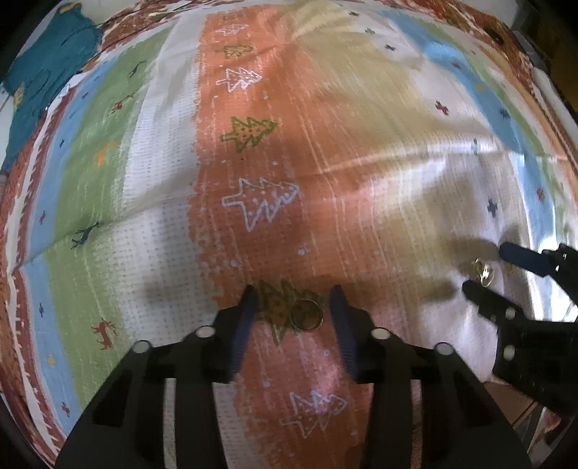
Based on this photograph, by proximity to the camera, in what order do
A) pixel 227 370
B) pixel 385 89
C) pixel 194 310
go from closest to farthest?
pixel 227 370, pixel 194 310, pixel 385 89

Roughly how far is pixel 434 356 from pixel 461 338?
93 mm

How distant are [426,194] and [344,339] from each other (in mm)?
115

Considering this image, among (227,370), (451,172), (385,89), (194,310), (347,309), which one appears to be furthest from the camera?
(385,89)

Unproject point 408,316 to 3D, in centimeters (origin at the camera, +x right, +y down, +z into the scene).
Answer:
(7.2, 4.9, 11.9)

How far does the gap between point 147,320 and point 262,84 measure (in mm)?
203

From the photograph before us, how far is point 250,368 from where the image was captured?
0.349 ft

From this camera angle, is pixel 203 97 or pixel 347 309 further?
pixel 203 97

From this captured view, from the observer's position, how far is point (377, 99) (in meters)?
0.15

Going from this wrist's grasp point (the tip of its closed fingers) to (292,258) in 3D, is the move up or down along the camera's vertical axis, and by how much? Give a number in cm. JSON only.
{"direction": "up", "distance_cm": 2.3}

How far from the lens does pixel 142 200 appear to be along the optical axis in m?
0.13

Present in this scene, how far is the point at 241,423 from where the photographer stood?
94 mm

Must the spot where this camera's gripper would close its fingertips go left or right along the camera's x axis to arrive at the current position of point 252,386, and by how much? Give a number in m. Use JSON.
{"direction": "left", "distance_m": 0.022}

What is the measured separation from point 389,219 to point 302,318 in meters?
0.08

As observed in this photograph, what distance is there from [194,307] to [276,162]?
0.10 metres

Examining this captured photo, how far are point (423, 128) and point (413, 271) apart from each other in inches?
4.58

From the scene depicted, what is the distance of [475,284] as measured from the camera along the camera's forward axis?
4.24 inches

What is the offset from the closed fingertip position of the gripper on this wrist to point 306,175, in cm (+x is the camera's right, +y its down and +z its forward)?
(0.9, -7.3, 0.1)

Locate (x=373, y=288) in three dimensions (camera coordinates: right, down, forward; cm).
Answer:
(4.8, 3.0, 12.3)

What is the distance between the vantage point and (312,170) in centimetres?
13.4

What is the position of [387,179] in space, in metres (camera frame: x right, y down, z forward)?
(0.061, -0.038, 0.130)

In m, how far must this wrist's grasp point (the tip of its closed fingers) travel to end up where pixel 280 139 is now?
0.11

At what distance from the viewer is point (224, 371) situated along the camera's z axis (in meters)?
0.06

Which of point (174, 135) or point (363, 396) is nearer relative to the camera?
point (363, 396)

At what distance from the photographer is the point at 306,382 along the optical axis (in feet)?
0.35

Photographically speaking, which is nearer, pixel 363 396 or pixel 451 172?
pixel 363 396

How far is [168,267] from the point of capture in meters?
0.12
